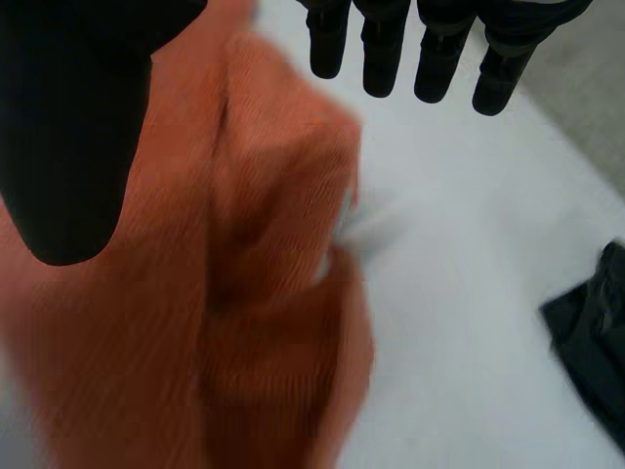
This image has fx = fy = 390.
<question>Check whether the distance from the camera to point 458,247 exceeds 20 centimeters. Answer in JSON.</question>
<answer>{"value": true}</answer>
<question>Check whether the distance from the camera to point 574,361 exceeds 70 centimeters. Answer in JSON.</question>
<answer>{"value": false}</answer>
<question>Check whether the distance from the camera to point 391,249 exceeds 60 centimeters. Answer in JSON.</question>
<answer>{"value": false}</answer>
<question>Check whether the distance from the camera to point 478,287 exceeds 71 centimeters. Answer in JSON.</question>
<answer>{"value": false}</answer>
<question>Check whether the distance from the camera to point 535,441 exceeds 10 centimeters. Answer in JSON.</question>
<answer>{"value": true}</answer>
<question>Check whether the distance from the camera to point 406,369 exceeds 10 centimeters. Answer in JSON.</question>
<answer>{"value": true}</answer>
